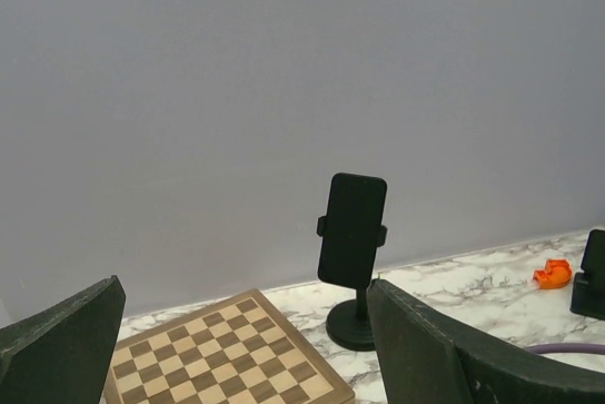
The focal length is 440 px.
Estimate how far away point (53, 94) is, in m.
0.61
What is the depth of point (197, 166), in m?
0.69
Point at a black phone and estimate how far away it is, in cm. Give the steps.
Location: (350, 229)
Opposite edges: (345, 287), (355, 175)
Apparent size = √((355 - 345)² + (287 - 175)²) = 112 px
True size ≈ 14.5 cm
Distance = focal length × true size / apparent size = 440 × 14.5 / 112 = 57.0 cm
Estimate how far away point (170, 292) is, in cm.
79.0
